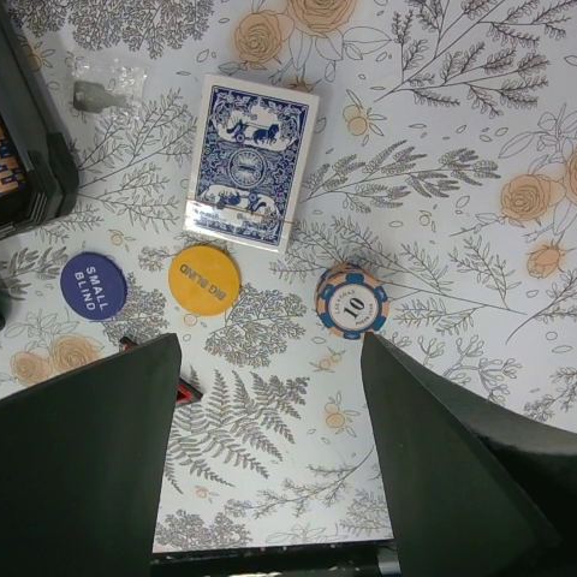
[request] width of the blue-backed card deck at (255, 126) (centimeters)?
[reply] The blue-backed card deck at (255, 126) has a width of 6.2 centimeters.
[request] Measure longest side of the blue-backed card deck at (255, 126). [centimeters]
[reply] A ruler laid along the blue-backed card deck at (255, 126) would read about 8.8 centimeters.
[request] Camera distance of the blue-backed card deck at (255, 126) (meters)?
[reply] The blue-backed card deck at (255, 126) sits 0.261 meters from the camera.
